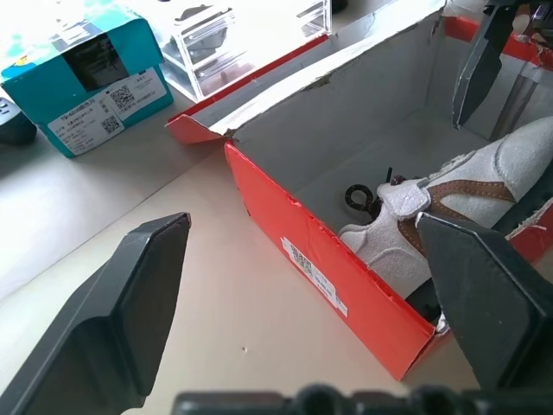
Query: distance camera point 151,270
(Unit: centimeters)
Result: 7.3 centimeters
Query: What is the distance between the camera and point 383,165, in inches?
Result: 11.1 inches
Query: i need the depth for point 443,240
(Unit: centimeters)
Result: 9.1 centimeters
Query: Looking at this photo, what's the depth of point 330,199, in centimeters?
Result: 27.0 centimeters
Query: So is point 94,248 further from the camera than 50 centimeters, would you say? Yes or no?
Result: no
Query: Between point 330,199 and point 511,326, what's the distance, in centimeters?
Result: 20.7 centimeters
